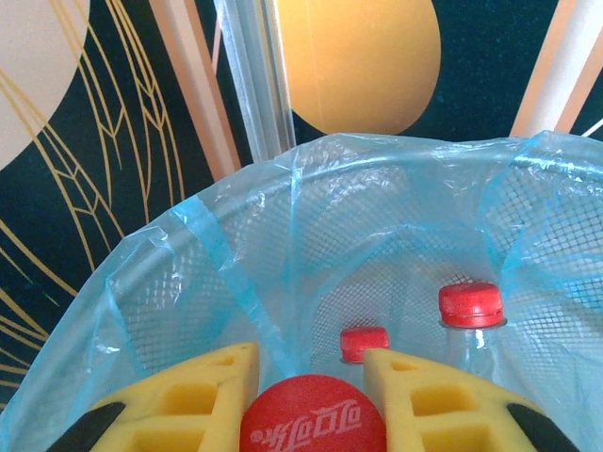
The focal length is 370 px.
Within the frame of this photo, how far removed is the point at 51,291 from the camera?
9.91 inches

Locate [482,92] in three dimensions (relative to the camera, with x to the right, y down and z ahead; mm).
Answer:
(154, -114, 310)

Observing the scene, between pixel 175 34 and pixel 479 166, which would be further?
pixel 175 34

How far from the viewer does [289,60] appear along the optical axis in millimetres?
369

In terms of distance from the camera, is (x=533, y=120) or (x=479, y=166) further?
(x=533, y=120)

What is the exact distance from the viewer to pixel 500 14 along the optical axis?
26.5 cm

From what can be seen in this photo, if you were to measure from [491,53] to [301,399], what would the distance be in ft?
1.012

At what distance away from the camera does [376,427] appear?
6.5 cm

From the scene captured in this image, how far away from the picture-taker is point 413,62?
317 millimetres

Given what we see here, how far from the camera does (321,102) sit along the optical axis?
1.270 feet

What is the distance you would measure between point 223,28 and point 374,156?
0.814 ft

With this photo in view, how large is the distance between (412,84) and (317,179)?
22.8 centimetres

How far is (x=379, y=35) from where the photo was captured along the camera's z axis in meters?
0.313

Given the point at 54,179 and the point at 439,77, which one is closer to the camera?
the point at 54,179

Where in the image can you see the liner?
[188, 273]

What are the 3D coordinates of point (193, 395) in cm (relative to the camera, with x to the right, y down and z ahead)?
(-2.1, 3.2, 7.2)

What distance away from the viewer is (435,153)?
0.501ft

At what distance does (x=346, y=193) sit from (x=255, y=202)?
38mm
